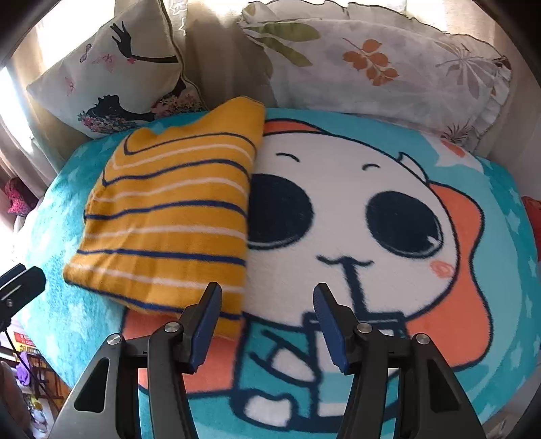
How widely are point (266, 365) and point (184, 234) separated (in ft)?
0.41

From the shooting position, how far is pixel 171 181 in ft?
0.56

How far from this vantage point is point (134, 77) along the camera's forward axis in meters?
0.20

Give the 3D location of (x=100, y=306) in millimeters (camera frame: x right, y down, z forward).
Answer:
(-198, 88, 176)

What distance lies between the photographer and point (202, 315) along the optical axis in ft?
0.27

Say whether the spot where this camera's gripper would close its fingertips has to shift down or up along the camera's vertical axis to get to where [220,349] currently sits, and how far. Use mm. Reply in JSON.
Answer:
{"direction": "down", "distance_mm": 64}

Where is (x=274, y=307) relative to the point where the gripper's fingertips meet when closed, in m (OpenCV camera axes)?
(0.005, 0.028, 0.042)

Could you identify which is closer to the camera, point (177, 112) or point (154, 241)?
point (154, 241)

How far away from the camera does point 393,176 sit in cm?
22.8

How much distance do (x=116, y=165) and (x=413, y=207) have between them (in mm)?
358

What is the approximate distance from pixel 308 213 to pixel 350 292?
0.09 m

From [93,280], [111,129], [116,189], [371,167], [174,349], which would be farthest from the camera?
[111,129]

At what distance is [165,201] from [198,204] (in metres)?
0.04

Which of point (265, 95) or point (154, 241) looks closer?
point (154, 241)

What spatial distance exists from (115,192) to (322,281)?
22.8 cm

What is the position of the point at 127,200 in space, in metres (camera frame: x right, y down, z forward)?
(-0.137, -0.031, 0.169)

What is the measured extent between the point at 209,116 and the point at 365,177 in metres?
0.23

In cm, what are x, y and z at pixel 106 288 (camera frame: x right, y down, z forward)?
(-13.9, 4.9, 13.6)

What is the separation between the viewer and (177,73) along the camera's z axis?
0.24 m

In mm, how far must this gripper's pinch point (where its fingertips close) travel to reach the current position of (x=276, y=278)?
55

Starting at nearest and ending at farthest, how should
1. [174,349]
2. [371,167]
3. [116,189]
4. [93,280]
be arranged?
1. [174,349]
2. [93,280]
3. [116,189]
4. [371,167]

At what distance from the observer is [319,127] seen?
0.919ft

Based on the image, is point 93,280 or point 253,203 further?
point 253,203

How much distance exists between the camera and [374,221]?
20.1cm

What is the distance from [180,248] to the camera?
0.15m

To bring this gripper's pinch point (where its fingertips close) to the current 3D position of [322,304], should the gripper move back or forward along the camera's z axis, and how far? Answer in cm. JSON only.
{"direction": "back", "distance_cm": 3.0}

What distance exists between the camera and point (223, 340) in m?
0.16
